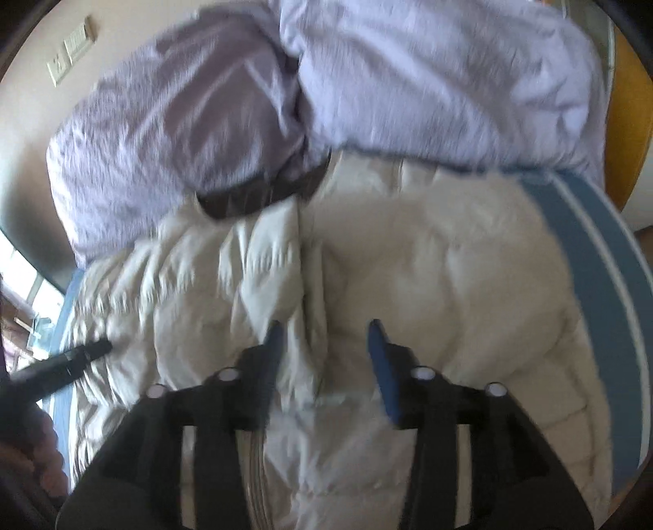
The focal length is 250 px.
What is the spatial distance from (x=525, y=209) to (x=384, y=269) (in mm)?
146

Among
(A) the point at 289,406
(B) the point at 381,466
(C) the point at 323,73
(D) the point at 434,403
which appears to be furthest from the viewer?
(C) the point at 323,73

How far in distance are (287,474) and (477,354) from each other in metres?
0.14

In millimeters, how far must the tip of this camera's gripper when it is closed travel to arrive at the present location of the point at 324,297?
47

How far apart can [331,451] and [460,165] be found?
0.34 meters

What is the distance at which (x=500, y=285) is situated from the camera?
0.15 meters

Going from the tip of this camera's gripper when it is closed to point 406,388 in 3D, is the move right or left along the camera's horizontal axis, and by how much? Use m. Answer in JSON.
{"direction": "right", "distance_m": 0.025}

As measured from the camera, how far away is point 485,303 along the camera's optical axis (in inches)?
5.75

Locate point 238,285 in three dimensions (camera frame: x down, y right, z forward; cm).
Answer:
(1.5, -6.4, 17.5)

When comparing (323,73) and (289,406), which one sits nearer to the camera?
(289,406)

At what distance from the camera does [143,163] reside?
0.847 ft

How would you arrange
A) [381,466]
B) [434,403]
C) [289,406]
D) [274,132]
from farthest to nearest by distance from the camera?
[274,132], [289,406], [381,466], [434,403]

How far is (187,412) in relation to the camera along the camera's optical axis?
0.201 ft

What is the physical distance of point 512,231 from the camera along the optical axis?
16.4 centimetres

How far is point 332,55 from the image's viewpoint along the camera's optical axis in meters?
0.21

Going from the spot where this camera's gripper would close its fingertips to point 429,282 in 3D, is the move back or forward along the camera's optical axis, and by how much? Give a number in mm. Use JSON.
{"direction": "forward", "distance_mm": 36}

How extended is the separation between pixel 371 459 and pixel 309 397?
56 millimetres

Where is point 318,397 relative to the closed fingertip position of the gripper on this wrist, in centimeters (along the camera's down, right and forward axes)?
(4.6, -0.5, 1.3)

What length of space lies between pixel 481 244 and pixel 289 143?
0.27 metres

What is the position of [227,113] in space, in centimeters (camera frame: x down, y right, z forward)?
(-19.8, -12.8, 26.5)

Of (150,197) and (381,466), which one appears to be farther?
(150,197)

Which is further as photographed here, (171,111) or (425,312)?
(171,111)

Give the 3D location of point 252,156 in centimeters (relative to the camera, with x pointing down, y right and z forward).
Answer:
(-14.8, -9.9, 30.7)

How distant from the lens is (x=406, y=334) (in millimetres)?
149

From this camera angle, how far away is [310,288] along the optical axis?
16.6 cm

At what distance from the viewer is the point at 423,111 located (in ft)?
0.76

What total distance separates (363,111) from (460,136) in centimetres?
12.1
